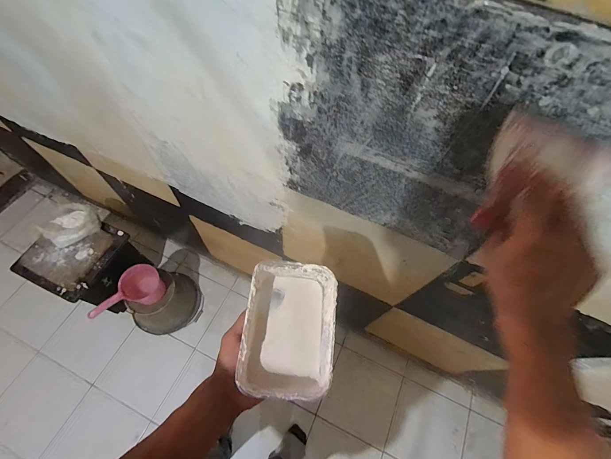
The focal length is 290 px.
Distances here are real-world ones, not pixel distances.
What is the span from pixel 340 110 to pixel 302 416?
1251mm

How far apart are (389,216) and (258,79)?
1.080ft

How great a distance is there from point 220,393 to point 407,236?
43.2 cm

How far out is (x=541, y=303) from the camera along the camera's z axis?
0.25 m

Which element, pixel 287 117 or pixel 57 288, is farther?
pixel 57 288

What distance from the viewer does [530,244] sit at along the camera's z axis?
251 mm

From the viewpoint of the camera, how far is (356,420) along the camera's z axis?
1.25 metres

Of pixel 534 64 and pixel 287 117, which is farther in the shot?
pixel 287 117

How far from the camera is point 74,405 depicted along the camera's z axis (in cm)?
118.6

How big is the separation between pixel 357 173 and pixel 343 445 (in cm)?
122.5

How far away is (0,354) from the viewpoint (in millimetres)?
1230

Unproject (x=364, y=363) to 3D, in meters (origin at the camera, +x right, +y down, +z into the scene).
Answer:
(0.267, 0.611, 1.319)

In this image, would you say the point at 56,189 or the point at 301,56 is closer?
the point at 301,56

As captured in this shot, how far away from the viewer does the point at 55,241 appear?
103.5 cm

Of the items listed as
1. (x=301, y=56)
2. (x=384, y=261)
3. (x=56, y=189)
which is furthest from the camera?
(x=56, y=189)

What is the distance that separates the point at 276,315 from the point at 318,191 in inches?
10.69

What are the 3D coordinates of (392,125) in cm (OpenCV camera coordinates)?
(11.8, -14.1, 39.1)

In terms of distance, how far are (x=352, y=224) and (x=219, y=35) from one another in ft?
1.45

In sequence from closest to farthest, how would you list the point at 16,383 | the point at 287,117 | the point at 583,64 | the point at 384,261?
the point at 583,64 → the point at 287,117 → the point at 384,261 → the point at 16,383

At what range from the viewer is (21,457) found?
109.1 centimetres

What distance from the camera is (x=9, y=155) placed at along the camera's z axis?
1449mm

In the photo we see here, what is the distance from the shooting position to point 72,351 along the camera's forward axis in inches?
49.90

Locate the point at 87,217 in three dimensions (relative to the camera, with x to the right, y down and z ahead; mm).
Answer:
(-841, -47, 1121)
